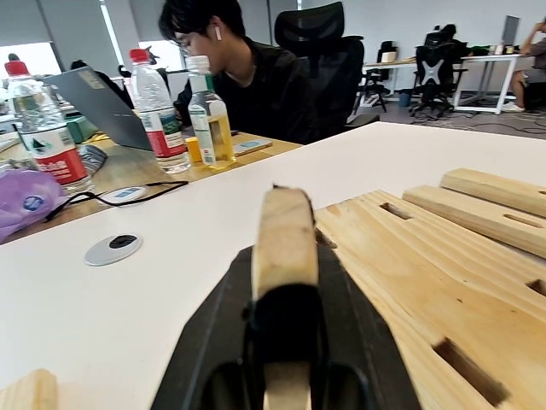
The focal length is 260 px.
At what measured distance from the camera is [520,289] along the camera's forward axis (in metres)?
0.148

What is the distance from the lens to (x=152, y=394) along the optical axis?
0.142 meters

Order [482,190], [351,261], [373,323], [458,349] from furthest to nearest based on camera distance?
[482,190] > [351,261] > [458,349] > [373,323]

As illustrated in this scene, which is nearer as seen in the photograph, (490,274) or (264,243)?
(264,243)

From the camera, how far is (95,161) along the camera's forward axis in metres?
0.562

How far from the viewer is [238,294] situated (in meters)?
0.068

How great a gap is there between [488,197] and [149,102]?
0.528 m

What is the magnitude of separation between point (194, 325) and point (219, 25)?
0.915 m

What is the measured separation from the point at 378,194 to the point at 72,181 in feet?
1.680

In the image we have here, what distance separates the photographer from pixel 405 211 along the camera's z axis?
0.224 meters

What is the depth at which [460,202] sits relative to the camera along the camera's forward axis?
23.1 centimetres

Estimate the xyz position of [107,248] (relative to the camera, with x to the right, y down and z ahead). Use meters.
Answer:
(-0.177, 0.023, 0.261)

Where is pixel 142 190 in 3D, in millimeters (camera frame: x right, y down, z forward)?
(-202, -50, 375)

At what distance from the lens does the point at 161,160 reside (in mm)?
508

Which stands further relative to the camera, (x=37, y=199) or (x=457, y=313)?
(x=37, y=199)

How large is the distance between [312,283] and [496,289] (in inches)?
5.85

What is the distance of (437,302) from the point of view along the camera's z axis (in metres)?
0.142

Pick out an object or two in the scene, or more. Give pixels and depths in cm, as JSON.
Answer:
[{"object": "board", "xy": [426, 283], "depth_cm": 15.5}]
